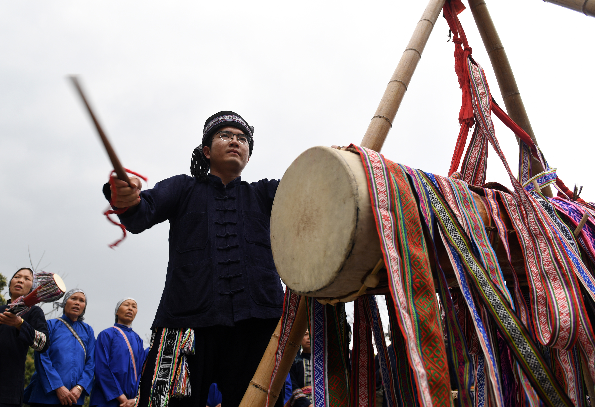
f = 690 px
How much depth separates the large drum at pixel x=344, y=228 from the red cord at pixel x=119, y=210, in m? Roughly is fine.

0.6 meters behind.

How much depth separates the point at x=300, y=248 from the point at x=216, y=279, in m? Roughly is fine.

0.6 meters behind.

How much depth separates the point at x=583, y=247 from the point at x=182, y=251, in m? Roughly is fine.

0.5 meters behind.

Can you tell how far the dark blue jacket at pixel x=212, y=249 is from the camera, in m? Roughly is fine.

The camera is 2.9 meters from the dark blue jacket at pixel x=212, y=249.

